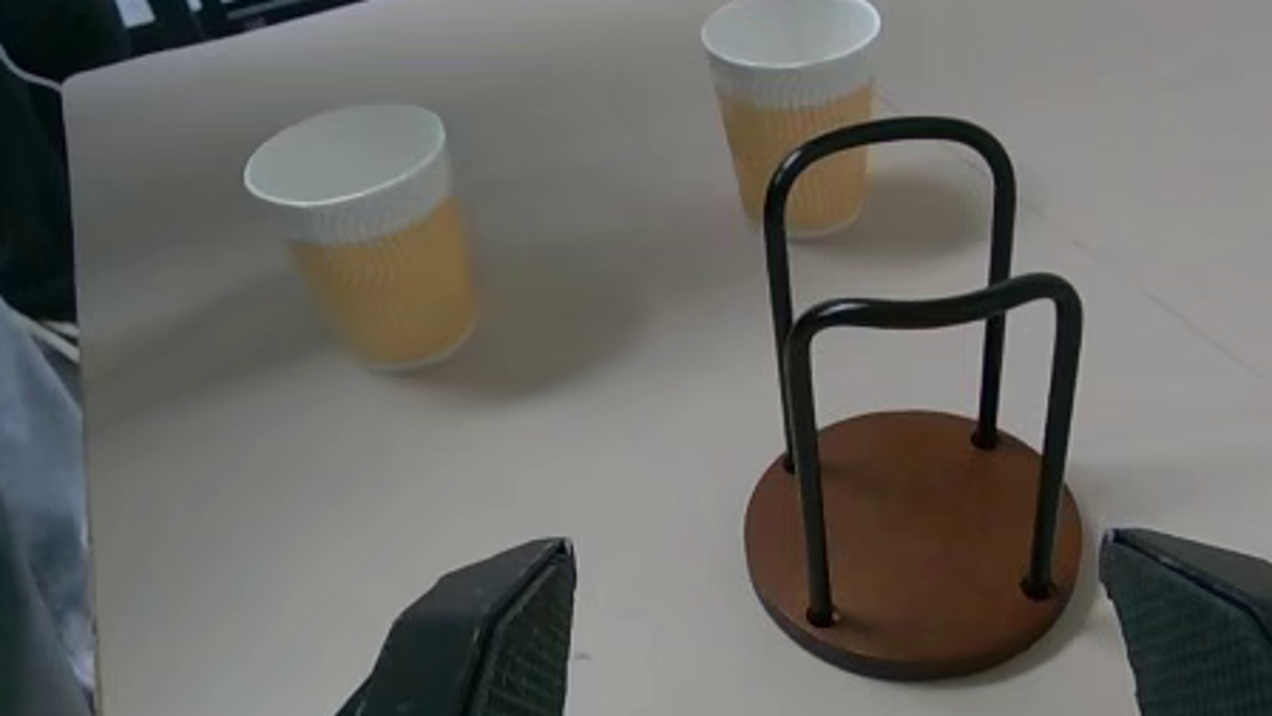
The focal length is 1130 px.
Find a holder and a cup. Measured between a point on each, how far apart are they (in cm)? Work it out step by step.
Holder: pixel (924, 492), depth: about 33.1 cm
Cup: pixel (401, 302), depth: about 40.0 cm
Gap across the image: about 18.4 cm
Depth gap = 40.0 - 33.1 = 6.9 cm
Straight-line distance = sqrt(gap across the image^2 + depth gap^2) = sqrt(18.4^2 + 6.9^2) = 19.7 cm
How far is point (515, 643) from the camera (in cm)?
8.1
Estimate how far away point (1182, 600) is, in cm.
8.9
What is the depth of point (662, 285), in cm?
42.7
